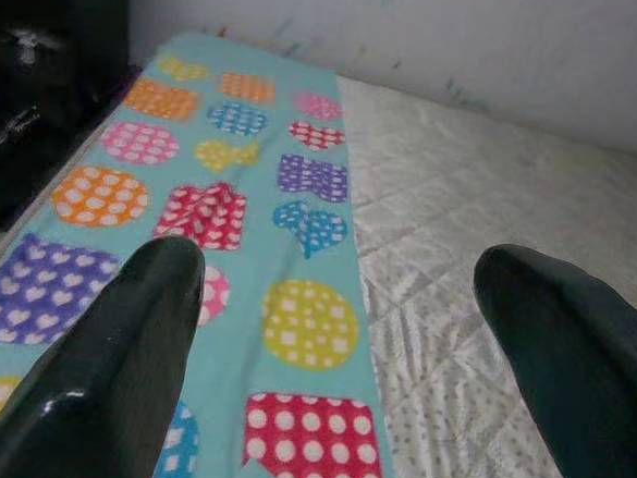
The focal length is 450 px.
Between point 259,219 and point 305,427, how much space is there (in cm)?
22.8

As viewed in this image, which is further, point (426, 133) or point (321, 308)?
point (426, 133)

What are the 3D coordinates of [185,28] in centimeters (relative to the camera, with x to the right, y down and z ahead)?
(-26.6, -42.2, 88.0)

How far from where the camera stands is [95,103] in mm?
753

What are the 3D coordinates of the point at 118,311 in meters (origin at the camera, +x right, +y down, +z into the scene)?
(-0.030, 0.011, 0.067)

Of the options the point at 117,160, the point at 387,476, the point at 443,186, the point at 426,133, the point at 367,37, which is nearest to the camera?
the point at 387,476

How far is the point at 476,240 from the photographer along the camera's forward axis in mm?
571

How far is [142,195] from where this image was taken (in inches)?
17.62

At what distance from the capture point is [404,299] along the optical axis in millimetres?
441

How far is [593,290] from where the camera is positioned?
0.241ft

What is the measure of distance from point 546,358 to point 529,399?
1.3cm

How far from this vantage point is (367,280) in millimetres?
449

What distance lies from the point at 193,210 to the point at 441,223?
1.039ft

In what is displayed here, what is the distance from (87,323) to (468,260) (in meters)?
0.510

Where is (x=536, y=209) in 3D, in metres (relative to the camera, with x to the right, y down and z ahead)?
(0.344, -0.046, 0.699)

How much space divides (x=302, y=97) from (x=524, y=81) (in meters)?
0.524

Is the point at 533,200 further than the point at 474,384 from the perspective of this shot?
Yes

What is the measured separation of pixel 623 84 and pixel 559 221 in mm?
515

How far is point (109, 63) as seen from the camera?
0.801 m

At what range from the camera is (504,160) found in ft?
2.652

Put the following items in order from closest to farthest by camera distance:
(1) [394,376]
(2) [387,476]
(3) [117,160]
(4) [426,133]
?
1. (2) [387,476]
2. (1) [394,376]
3. (3) [117,160]
4. (4) [426,133]

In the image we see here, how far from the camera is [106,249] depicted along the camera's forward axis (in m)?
0.379

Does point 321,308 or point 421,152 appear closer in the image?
point 321,308
